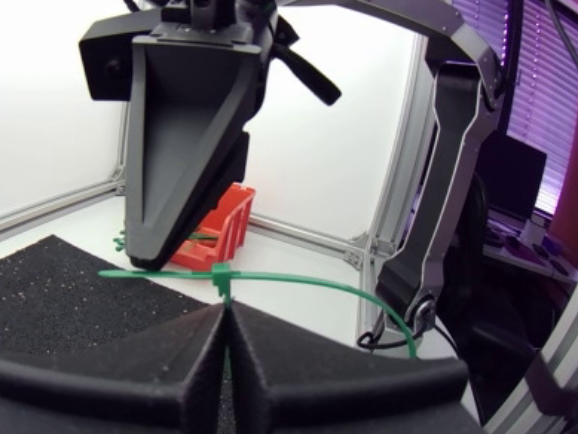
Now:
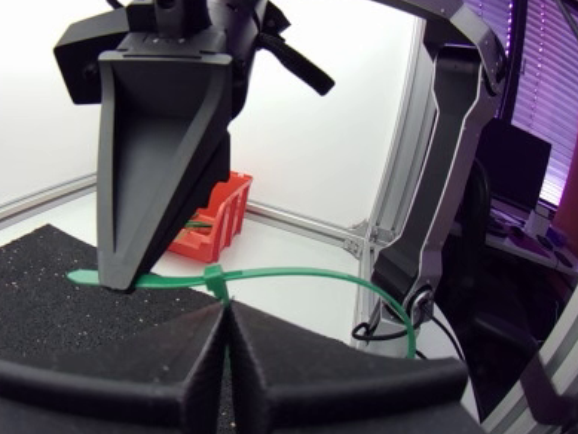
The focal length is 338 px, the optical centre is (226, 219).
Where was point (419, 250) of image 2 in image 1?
[421, 262]
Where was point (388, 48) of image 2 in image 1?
[389, 64]
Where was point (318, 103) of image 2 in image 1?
[323, 115]
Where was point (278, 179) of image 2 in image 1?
[280, 191]
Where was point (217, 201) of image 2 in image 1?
[223, 214]
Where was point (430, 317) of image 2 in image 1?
[432, 325]
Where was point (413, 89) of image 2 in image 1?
[413, 103]
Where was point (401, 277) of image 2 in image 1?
[405, 288]
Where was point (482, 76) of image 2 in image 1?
[481, 92]
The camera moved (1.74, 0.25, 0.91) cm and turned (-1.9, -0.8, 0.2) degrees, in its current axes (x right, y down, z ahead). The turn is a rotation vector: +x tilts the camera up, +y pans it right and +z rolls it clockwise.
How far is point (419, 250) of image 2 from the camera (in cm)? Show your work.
Same point in image 1: (421, 262)
Lens distortion: too large to triangulate
Estimated depth ≈ 33.9 cm
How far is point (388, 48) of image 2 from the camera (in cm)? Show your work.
Same point in image 1: (389, 64)
Lens distortion: too large to triangulate
Estimated depth ≈ 61.8 cm
